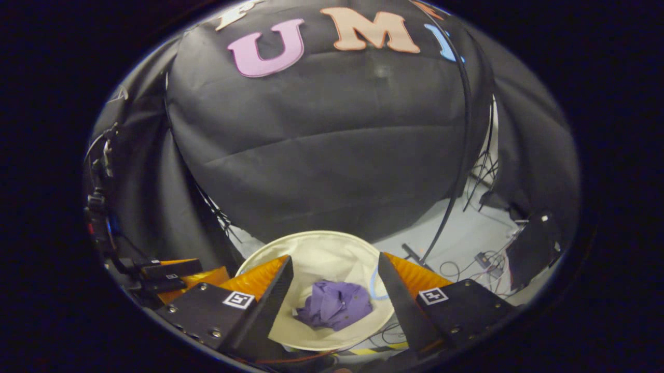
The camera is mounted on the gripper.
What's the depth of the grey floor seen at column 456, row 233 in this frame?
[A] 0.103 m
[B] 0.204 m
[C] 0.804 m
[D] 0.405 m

C

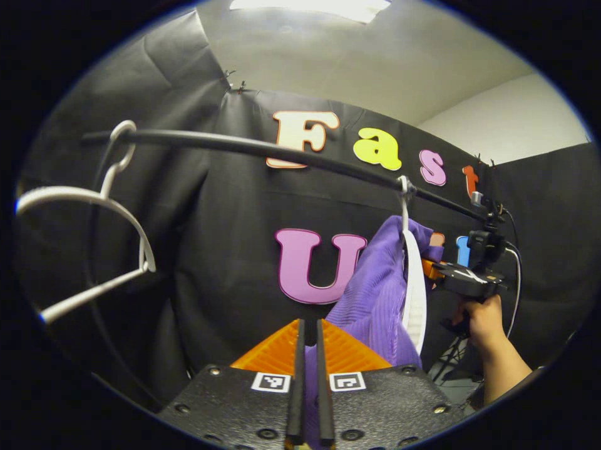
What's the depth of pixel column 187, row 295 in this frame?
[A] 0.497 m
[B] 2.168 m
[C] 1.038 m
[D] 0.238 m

A

